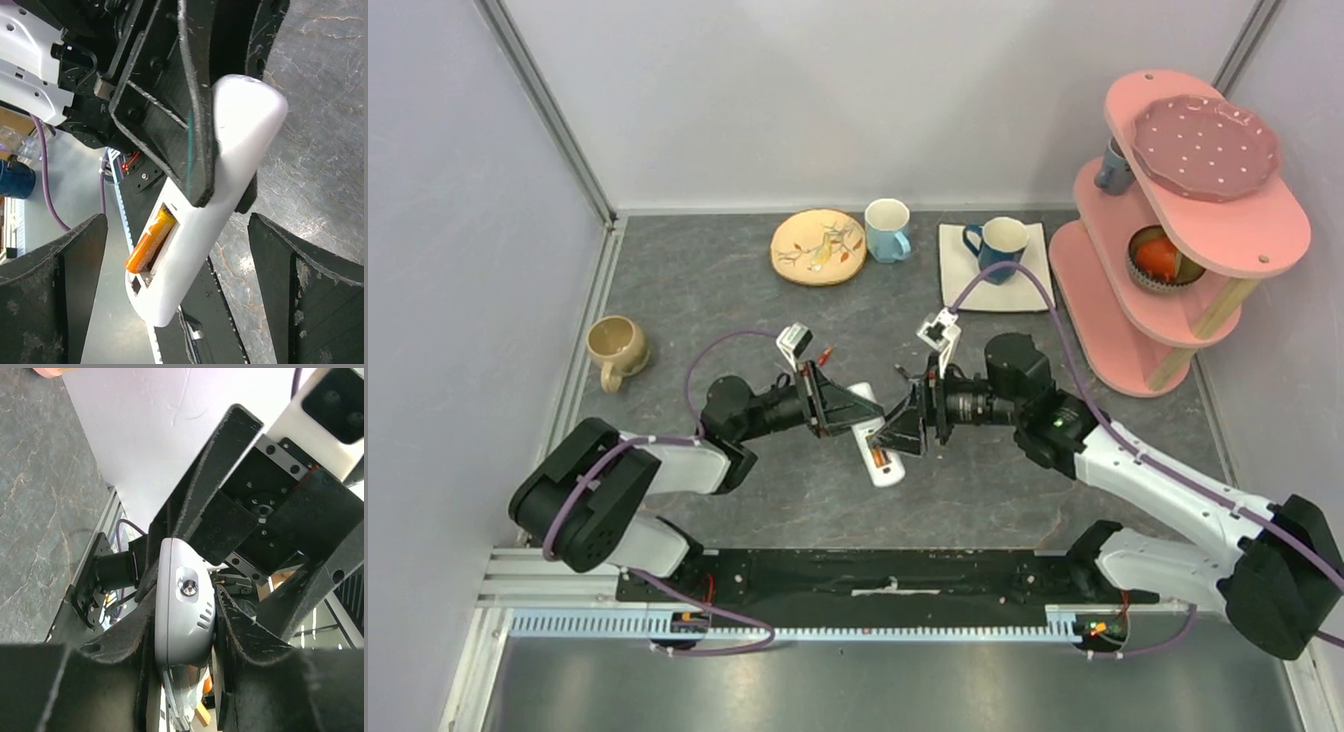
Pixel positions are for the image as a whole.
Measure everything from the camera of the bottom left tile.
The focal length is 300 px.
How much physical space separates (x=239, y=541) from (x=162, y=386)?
541 millimetres

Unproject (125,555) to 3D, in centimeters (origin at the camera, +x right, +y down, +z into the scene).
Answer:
(-9.4, 1.0, 50.2)

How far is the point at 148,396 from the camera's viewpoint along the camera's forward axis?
24.92 inches

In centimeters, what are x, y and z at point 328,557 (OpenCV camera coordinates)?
(8.9, 0.4, 17.7)

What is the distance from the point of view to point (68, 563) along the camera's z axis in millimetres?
448

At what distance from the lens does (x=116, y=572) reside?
49.4cm

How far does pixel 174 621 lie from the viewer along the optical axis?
3.44 inches

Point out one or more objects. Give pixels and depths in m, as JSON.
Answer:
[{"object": "remote", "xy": [182, 603], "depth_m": 0.090}]

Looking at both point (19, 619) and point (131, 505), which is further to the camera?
point (131, 505)

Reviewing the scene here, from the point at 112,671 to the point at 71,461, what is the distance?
21.82 inches

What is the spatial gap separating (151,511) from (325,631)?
4096 millimetres

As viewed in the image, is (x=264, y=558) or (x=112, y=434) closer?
(x=264, y=558)

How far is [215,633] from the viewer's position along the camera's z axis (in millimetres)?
102

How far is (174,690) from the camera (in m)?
0.100

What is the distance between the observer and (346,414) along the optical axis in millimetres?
164

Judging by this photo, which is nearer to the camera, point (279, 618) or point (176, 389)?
point (279, 618)

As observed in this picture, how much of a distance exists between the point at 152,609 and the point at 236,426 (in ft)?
0.375

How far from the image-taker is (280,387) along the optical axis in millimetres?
637
